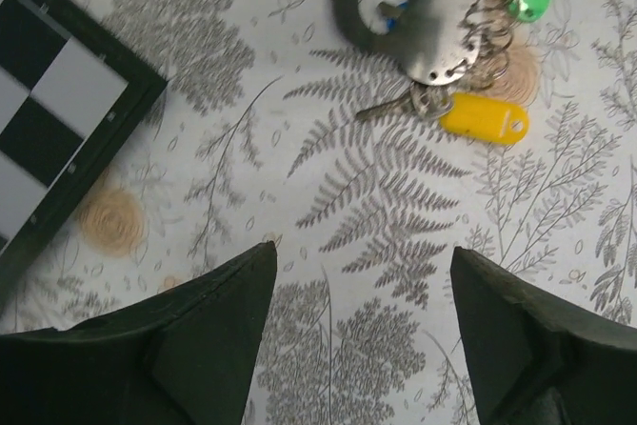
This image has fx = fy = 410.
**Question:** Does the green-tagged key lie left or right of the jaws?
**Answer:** Right

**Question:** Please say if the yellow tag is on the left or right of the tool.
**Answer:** Right

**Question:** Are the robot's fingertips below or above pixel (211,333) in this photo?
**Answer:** Above

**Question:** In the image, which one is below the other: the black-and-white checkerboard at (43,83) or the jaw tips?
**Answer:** The jaw tips

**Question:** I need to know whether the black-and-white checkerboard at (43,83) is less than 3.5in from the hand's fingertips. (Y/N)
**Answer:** N

